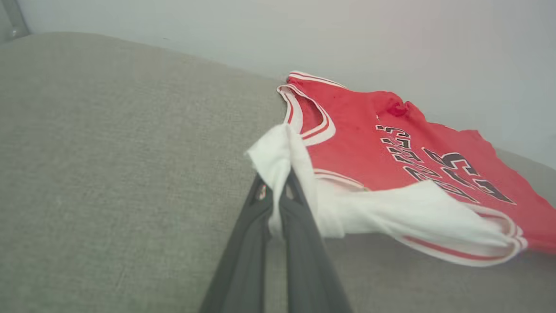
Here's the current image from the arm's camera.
1. The point at column 266, row 212 is less than 100 millimetres from camera, true?
A. No B. Yes
B.
2. Determine whether the pale wall at column 316, row 31 is positioned at a distance of less than 1000 millimetres from the camera.
A. No B. Yes
B.
3. From the camera's point of view, is the point at column 491, row 117 or the point at column 35, row 245 farther away?
A. the point at column 491, row 117 B. the point at column 35, row 245
A.
